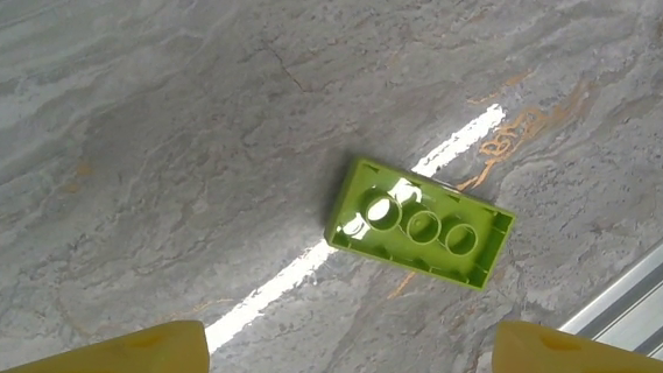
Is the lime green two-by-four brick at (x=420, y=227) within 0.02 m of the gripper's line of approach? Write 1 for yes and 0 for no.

0

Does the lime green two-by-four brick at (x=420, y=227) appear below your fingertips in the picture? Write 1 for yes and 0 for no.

0

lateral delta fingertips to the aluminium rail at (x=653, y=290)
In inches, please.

5.5 in to the right

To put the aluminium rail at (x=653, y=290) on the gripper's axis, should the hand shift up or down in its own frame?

down

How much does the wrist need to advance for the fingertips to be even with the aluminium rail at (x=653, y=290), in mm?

~97 mm

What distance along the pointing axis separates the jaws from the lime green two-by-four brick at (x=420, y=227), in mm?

~73 mm

